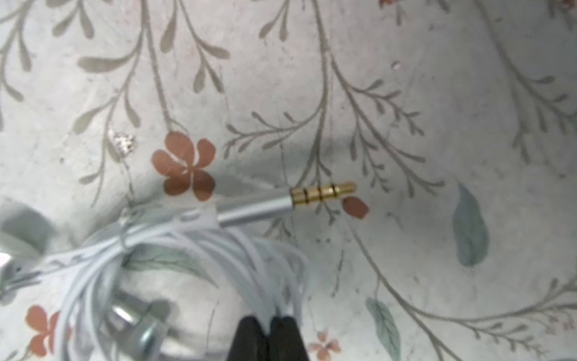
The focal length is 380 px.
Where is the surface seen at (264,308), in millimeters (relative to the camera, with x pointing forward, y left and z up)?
(114, 7, -32)

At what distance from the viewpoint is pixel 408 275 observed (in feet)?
0.408

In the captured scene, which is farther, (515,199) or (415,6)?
(515,199)

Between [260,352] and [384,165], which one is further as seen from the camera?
[384,165]

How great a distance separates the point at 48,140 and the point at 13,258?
1.38 inches

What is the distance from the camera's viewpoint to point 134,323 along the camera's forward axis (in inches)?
4.70

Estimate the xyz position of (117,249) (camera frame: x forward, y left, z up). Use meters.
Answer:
(0.107, 0.047, -0.017)

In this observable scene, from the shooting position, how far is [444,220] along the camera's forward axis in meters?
0.119

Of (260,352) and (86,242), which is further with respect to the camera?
(86,242)

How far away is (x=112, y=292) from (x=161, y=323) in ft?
0.056

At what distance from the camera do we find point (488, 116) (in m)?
0.108

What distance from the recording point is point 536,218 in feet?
0.398

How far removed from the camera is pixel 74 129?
0.097 metres

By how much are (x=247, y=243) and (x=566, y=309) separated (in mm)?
106

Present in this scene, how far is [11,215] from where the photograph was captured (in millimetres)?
104

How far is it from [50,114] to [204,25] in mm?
45

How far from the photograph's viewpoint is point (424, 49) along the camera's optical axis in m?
0.099

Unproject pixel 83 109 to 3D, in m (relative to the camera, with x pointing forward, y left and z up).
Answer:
(0.095, 0.053, 0.017)

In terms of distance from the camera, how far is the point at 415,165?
0.111m
